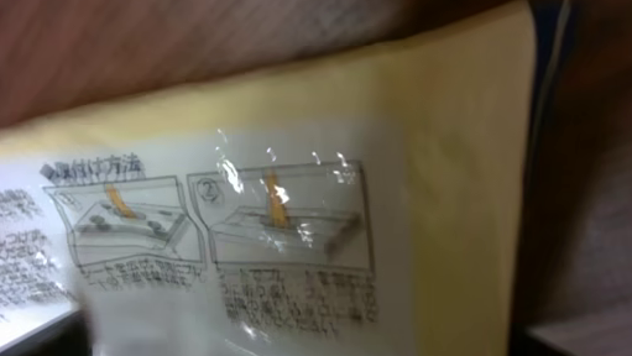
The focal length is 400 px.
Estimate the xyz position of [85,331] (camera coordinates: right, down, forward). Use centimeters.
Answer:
(-5.3, 3.6, 8.7)

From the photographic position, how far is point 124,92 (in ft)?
0.289

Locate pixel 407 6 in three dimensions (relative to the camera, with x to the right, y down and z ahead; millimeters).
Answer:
(15, -29, 70)

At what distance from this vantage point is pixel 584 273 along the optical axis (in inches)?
3.35

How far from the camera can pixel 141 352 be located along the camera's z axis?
0.369ft

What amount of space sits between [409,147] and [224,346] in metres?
0.072

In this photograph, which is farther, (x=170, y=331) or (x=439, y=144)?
(x=170, y=331)

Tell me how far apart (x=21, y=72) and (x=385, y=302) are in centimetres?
10.2

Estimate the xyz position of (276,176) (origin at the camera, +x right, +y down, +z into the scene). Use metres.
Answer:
(-0.008, 0.000, 0.084)

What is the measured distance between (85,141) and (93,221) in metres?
0.021

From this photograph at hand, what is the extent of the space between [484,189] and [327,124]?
33 mm

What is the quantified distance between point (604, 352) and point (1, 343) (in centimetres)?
17.0

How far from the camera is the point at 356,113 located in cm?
7.8

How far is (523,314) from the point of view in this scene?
92 mm

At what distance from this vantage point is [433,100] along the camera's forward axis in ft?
0.247

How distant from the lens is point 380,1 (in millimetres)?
71

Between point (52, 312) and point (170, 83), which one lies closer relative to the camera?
point (170, 83)

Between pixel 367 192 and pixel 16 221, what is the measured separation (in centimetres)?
9.2

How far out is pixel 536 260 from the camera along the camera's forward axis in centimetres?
8.6

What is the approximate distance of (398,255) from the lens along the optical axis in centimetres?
8.8

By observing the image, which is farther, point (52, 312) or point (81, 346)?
point (52, 312)
